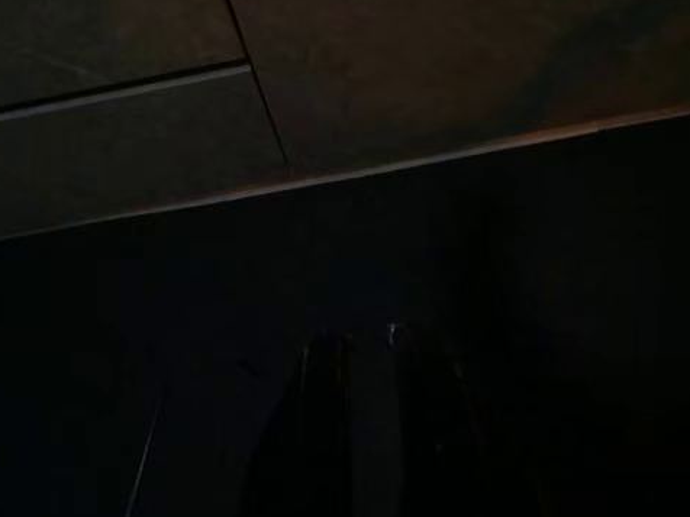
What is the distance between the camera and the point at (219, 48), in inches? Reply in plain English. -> Somewhere near 14.0 inches.
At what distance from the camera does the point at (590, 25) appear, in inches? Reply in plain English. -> It's 16.1 inches away.
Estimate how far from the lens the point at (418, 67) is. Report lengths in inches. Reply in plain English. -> The point at (418, 67) sits about 16.7 inches away.
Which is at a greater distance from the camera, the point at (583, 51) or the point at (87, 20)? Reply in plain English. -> It's the point at (583, 51).
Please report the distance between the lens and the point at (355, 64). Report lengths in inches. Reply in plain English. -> Roughly 15.9 inches.
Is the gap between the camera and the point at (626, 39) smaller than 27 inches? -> Yes
